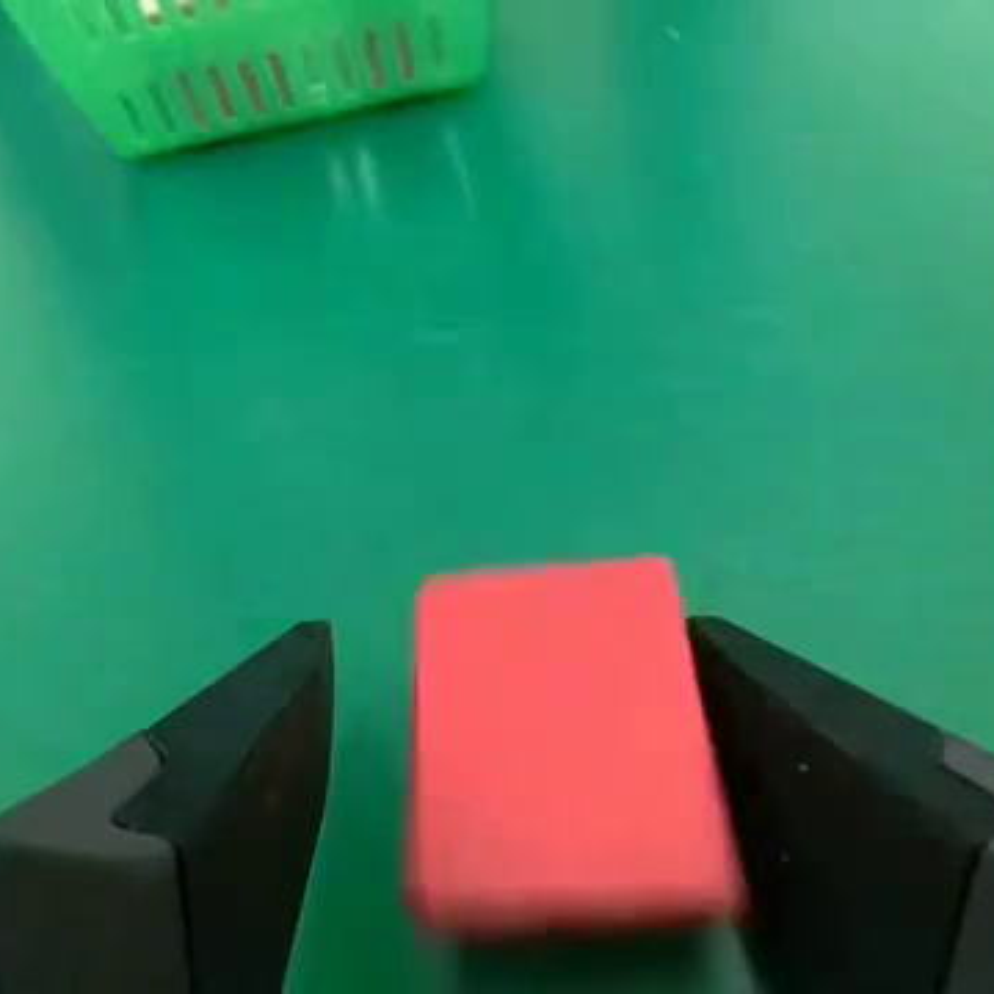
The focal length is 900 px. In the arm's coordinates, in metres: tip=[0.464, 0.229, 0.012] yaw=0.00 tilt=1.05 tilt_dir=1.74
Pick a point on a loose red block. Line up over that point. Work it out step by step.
Loose red block: pixel (567, 744)
Going straight down, the gripper lands at: (504, 655)
Error right in the picture ~ 0.008 m
Error up in the picture ~ -0.018 m
Picture right, in the arm's axes = (cos(yaw), sin(yaw)) = (cos(0.00), sin(0.00)) = (1.000, 0.000)
Picture up, in the arm's axes = (-sin(yaw), cos(yaw)) = (0.000, 1.000)
Move = error right * picture right + error up * picture up = 0.008 * (1.000, 0.000) + (-0.018) * (0.000, 1.000) = (0.008, -0.018) m
Target = tip + move = (0.464, 0.229) + (0.008, -0.018) = (0.472, 0.211) m
Length of the move = sqrt(0.008**2 + (-0.018)**2) = 0.01970 m
Lined up before moving (within 0.02 m)? 0.01970 < 0.02, so yes
